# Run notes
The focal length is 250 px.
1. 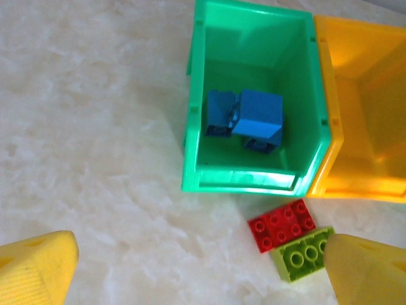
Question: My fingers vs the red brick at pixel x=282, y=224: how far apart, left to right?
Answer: 7.9 cm right.

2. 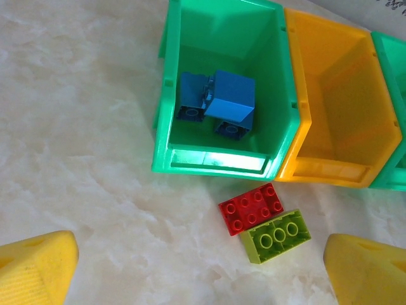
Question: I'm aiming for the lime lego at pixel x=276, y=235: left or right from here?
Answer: Right.

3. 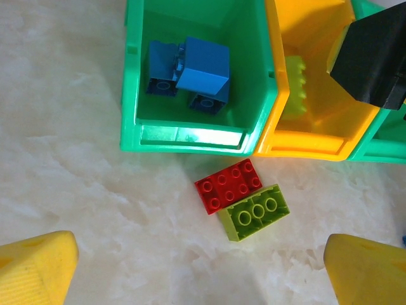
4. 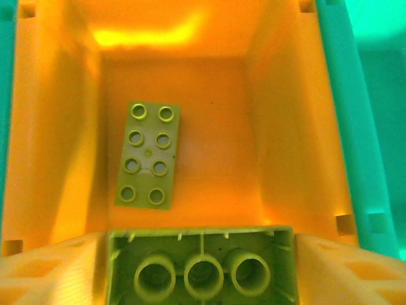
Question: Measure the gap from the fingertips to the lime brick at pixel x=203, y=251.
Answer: 1.1 cm.

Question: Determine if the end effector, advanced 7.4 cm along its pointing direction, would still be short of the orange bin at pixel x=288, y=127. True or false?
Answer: False.

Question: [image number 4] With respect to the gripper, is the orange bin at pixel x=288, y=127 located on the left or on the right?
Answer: Right.

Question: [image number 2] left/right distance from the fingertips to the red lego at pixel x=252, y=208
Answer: 5.0 cm right.

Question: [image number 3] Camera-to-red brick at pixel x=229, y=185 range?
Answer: 23.5 cm.

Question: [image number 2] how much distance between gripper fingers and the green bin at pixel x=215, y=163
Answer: 13.6 cm.

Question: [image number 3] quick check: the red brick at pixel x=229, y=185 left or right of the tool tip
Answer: Right.

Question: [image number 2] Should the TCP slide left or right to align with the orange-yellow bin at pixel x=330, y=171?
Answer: Right.

